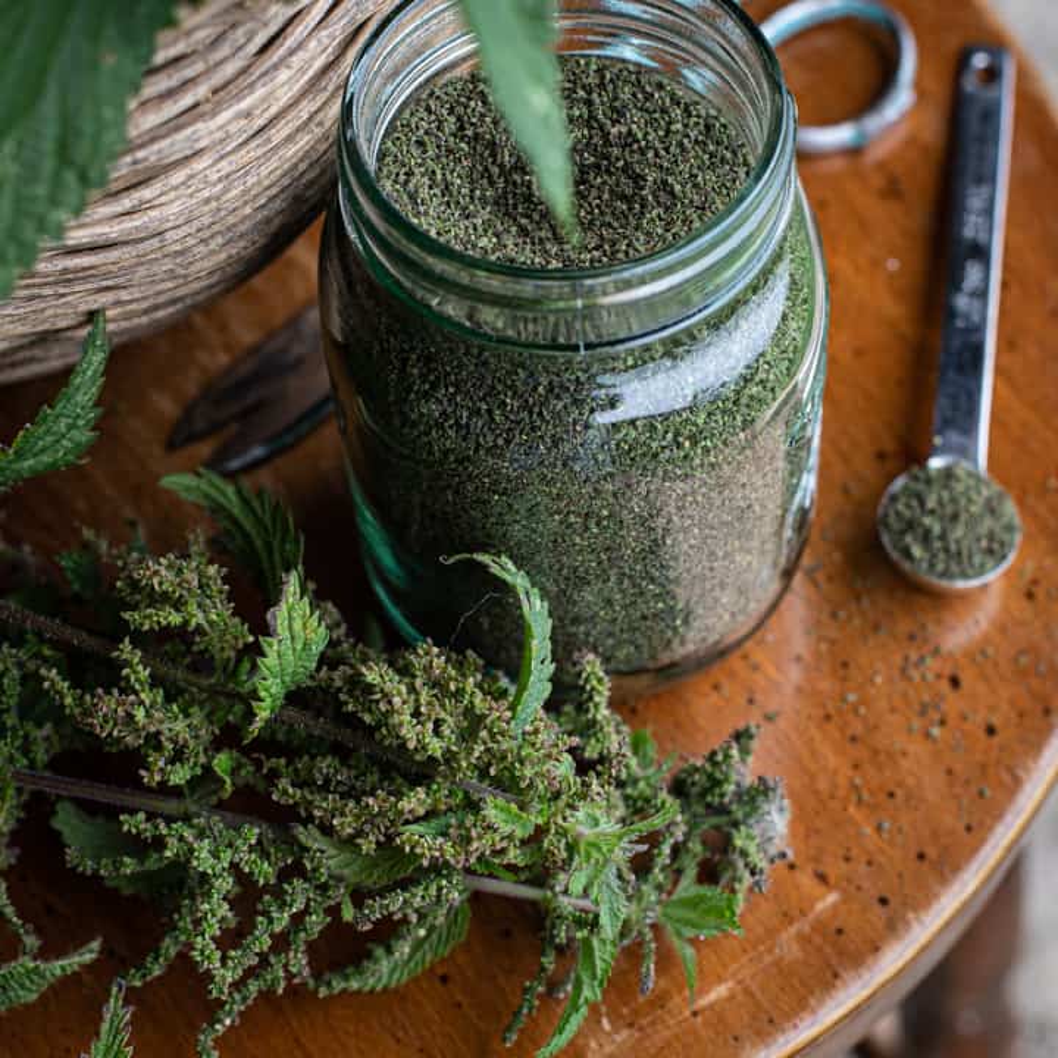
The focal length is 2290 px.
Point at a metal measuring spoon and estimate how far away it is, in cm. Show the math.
Position in the image: (970, 293)
Opposite edges: (948, 592), (992, 50)
Size in pixels = sqrt((992 - 948)^2 + (592 - 50)^2) = 544 px
True size ≈ 10.7 cm
Distance from the camera = focal length * true size / size in pixels = 2290 * 10.7 / 544 = 45.0 cm
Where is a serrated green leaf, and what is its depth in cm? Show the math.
Position in the image: (532, 642)
Opposite edges: (504, 556), (540, 710)
Size in pixels = sqrt((540 - 504)^2 + (710 - 556)^2) = 158 px
True size ≈ 2.3 cm
Distance from the camera = focal length * true size / size in pixels = 2290 * 2.3 / 158 = 33.3 cm
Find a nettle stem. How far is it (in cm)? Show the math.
Position in the image: (235, 822)
Opposite edges: (11, 773), (592, 905)
Size in pixels = sqrt((592 - 11)^2 + (905 - 773)^2) = 596 px
True size ≈ 9.6 cm
Distance from the camera = focal length * true size / size in pixels = 2290 * 9.6 / 596 = 36.9 cm
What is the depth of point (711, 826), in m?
0.385
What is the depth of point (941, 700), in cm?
41.4
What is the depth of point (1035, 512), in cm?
43.4
